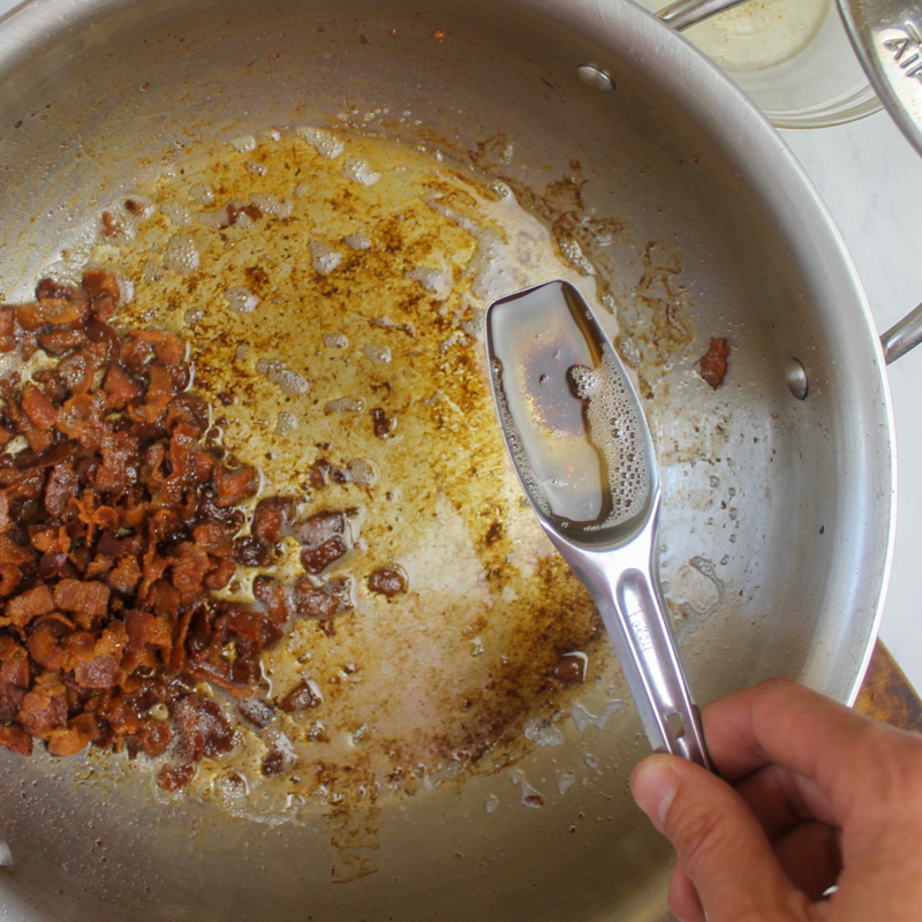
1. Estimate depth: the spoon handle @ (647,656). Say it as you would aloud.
Nine inches.
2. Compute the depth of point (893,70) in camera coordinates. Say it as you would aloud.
Nine inches.
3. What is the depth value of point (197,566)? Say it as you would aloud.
Ten inches.
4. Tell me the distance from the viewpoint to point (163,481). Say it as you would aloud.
Ten inches.
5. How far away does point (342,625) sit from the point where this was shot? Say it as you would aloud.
Eleven inches.
